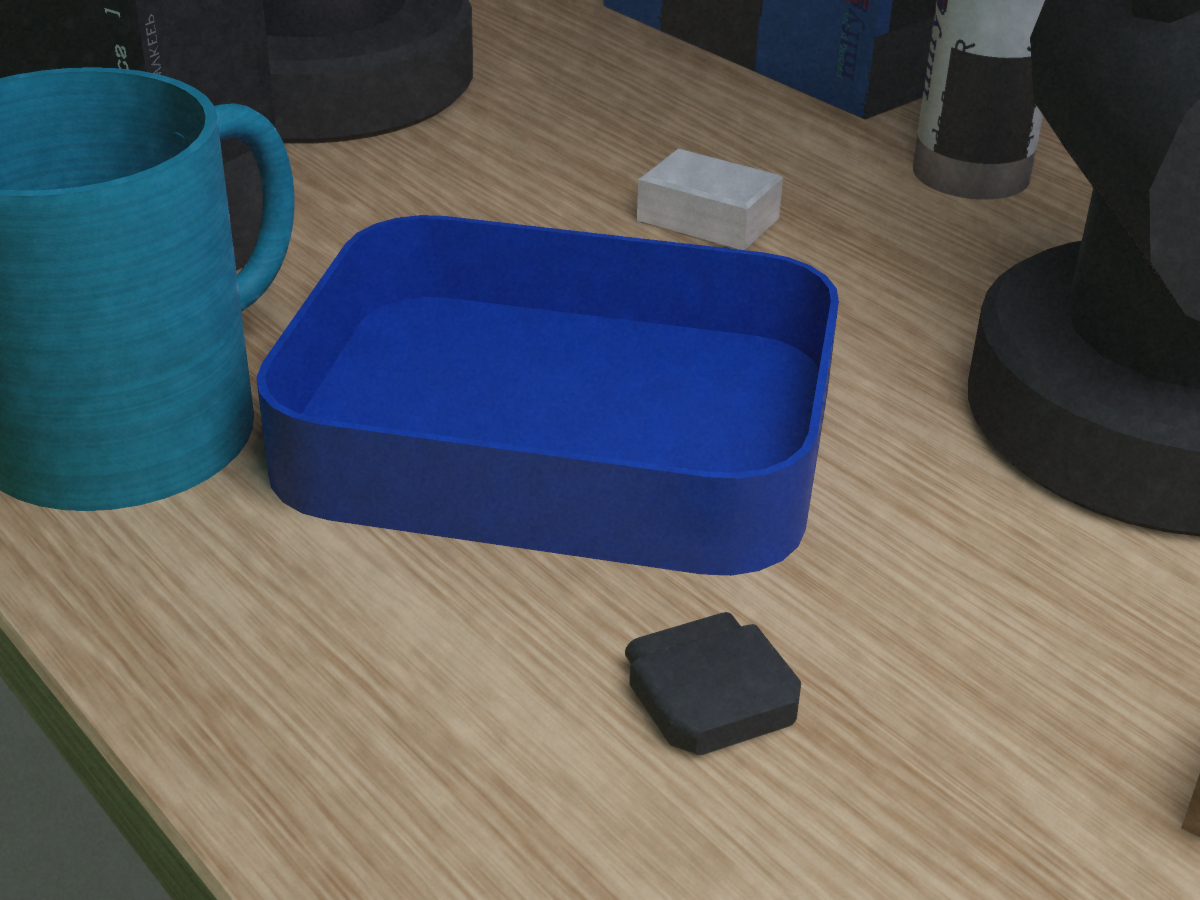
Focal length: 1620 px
**Find which of the plug at (713, 683) and the block at (709, 199) lies farther from the camera.**
The block lies farther out.

**Give me the depth of the mug at (125, 285). No need to be exact.**
42 cm.

**How far away from the viewer does the tray at (556, 382) sit? No need to be exact.**
The camera is 51 cm from the tray at (556, 382).

